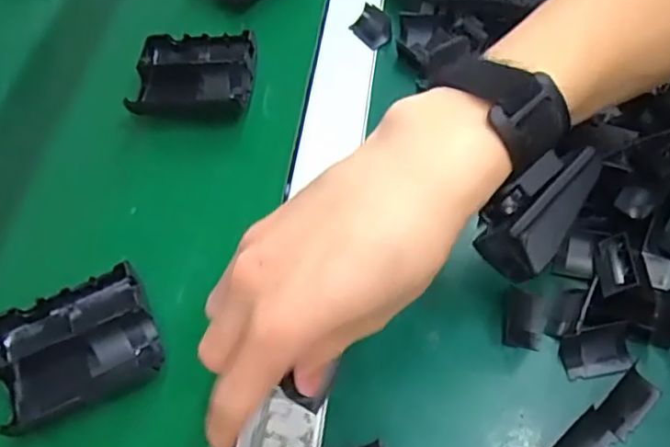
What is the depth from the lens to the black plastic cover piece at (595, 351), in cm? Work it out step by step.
Edge pixels: (559, 358), (626, 345)
True size across the view ≈ 3.3 cm
Apparent size = √((626 − 559)² + (358 − 345)²) = 68 px
Focal length ≈ 640 px
Distance = focal length × true size / apparent size = 640 × 3.3 / 68 = 31.1 cm
